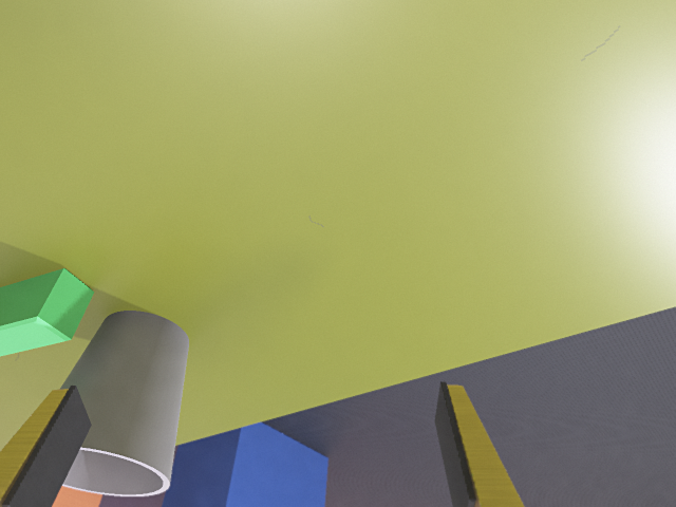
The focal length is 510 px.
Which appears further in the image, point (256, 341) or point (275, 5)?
point (256, 341)

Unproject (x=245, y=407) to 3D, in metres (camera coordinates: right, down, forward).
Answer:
(-0.064, 0.107, 0.352)

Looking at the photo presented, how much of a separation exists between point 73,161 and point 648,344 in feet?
5.580

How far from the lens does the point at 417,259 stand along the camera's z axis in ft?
0.738

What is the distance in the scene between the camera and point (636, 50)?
0.491 feet

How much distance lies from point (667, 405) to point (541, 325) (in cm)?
192.4

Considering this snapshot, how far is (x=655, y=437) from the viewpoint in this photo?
1991 millimetres

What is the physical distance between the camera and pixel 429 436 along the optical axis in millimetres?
2124

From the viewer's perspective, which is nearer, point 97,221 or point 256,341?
point 97,221

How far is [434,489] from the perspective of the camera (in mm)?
2624

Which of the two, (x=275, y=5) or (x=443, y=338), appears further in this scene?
(x=443, y=338)

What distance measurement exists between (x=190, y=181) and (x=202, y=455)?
210.9cm

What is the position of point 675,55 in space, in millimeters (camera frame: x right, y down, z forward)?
(100, -59, 150)

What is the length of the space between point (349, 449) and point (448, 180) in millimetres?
2286

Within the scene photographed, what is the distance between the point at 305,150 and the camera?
0.184 metres

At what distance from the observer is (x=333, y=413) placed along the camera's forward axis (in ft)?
6.606

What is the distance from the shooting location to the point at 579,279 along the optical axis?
0.228 metres
